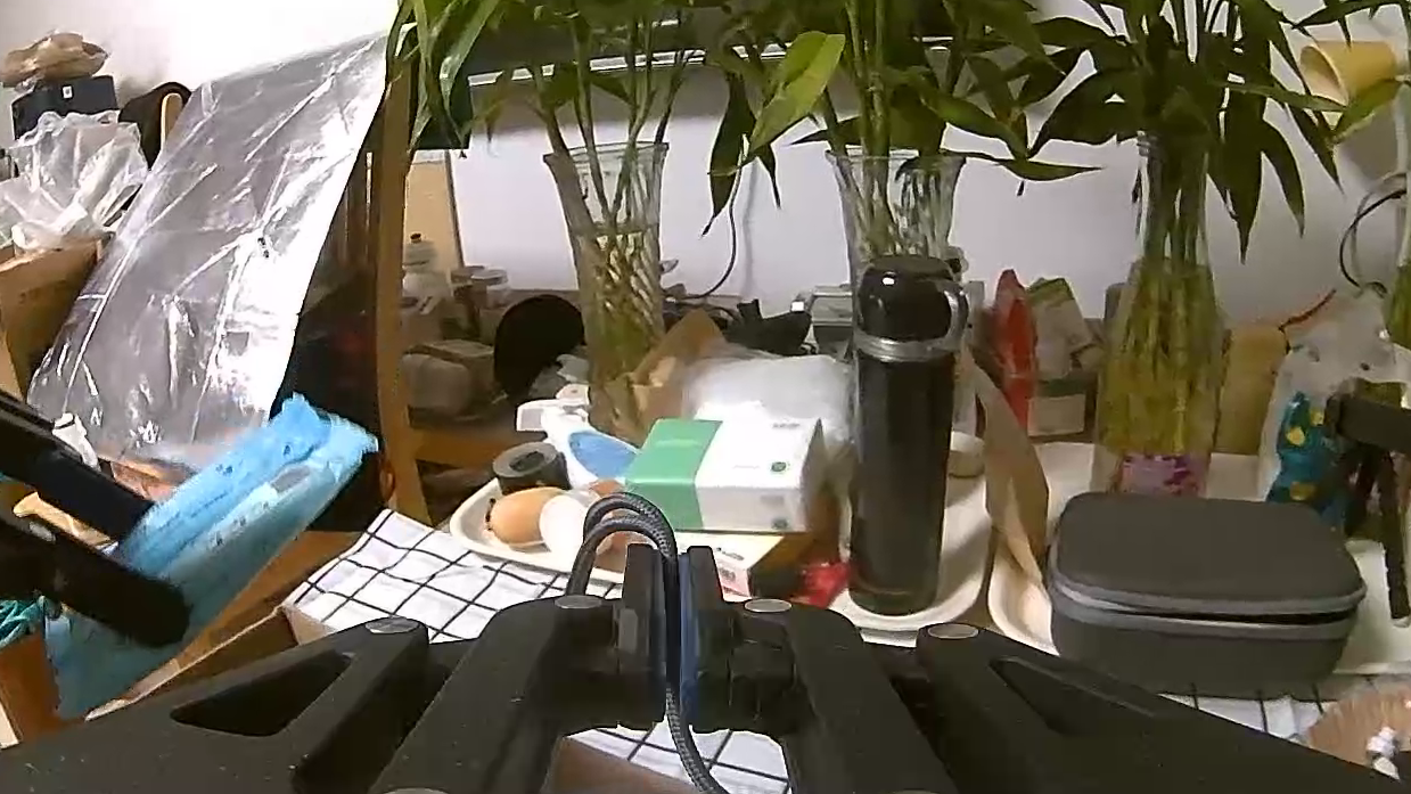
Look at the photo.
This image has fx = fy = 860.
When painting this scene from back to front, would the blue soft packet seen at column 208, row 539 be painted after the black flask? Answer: yes
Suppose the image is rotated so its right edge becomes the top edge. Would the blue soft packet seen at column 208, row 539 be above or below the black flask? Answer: below
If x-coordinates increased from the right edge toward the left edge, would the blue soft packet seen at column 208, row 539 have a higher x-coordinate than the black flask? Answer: yes
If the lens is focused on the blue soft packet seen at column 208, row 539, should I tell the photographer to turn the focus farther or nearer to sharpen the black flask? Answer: farther
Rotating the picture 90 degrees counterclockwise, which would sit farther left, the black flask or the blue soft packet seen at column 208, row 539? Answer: the black flask
